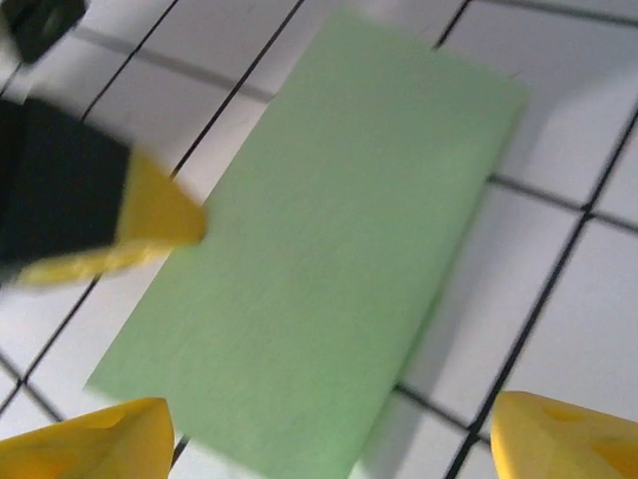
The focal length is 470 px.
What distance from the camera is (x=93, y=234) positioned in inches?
5.65

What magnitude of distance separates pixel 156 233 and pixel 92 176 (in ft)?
0.087

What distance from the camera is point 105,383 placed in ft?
0.529

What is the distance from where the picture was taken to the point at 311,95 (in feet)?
0.682

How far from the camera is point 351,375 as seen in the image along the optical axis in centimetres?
17.9

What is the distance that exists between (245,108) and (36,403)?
192 millimetres

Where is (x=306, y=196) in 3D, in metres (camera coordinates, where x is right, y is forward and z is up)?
(-0.005, 0.193, 0.017)

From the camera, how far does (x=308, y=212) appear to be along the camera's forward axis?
0.192 m

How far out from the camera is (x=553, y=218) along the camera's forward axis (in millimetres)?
193

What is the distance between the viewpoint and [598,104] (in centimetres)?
20.7

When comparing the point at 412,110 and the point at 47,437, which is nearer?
the point at 47,437

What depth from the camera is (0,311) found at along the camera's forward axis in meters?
0.265

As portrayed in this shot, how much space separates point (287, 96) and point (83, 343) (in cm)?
16.2

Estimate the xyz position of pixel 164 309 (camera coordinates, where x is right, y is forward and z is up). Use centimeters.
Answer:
(-5.7, 17.1, -2.6)

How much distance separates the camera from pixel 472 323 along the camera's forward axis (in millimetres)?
186

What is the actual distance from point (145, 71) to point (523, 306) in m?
0.274

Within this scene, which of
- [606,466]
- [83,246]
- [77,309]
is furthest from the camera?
[77,309]

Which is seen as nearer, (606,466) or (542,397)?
(606,466)

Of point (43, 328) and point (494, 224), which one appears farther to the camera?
point (43, 328)

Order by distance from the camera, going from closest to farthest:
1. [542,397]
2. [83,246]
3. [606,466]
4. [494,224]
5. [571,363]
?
[606,466]
[542,397]
[83,246]
[571,363]
[494,224]

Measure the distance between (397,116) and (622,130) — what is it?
0.096 metres

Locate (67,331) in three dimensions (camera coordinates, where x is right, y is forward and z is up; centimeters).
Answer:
(-13.3, 24.4, -4.9)

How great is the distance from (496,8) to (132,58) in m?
0.236
